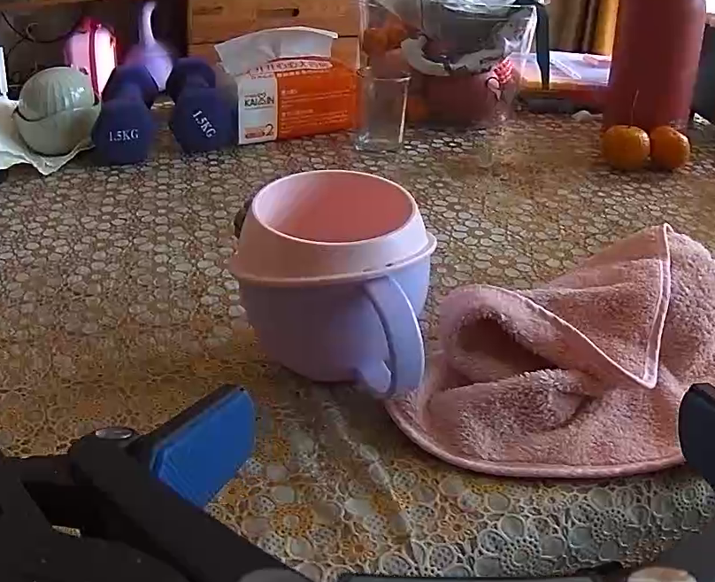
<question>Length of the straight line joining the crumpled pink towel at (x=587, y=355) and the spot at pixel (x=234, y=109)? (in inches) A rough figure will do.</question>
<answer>18 in</answer>
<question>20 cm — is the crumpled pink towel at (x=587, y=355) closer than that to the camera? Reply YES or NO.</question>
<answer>NO</answer>
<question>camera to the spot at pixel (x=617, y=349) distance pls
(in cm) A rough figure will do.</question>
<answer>35 cm</answer>
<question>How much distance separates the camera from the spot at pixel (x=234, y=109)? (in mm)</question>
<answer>647 mm</answer>
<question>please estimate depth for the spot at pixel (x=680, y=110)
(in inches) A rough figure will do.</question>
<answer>26 in</answer>
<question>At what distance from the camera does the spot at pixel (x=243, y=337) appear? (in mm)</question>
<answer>412 mm</answer>
